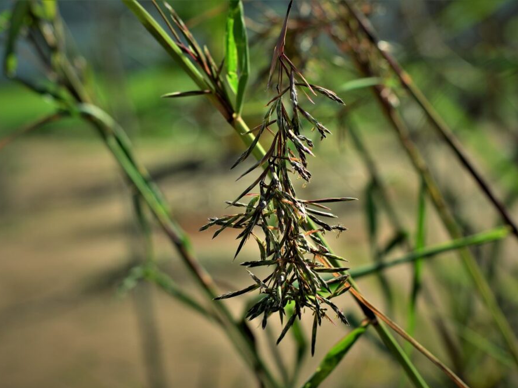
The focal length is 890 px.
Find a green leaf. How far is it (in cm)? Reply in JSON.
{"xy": [418, 261], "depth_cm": 33.8}
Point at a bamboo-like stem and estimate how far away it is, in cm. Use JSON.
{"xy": [161, 213], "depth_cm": 35.5}
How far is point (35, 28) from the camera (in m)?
0.369
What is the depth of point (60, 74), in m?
0.370
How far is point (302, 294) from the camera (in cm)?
23.4
